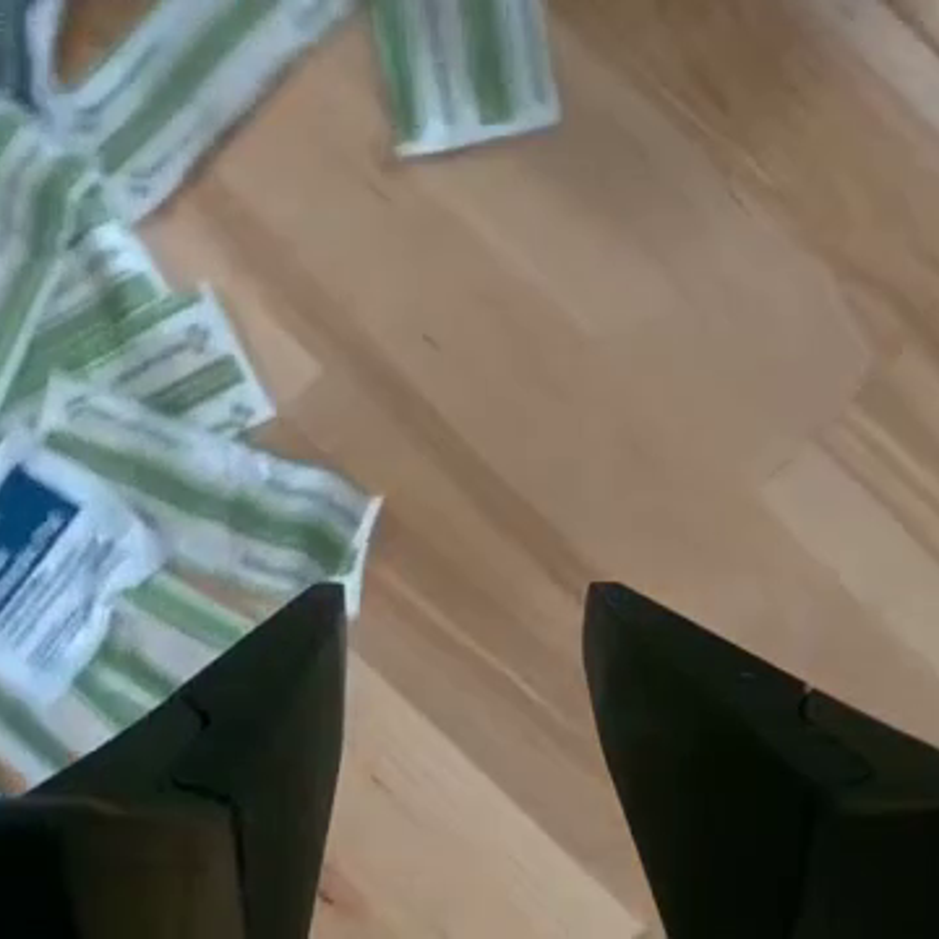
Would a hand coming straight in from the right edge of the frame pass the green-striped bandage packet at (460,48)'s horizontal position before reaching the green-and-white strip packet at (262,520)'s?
yes

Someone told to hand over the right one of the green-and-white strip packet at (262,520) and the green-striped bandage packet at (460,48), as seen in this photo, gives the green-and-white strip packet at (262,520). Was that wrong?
yes

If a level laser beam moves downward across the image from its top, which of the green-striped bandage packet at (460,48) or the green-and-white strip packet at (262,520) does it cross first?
the green-striped bandage packet

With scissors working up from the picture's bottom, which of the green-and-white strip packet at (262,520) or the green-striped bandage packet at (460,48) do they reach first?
the green-and-white strip packet

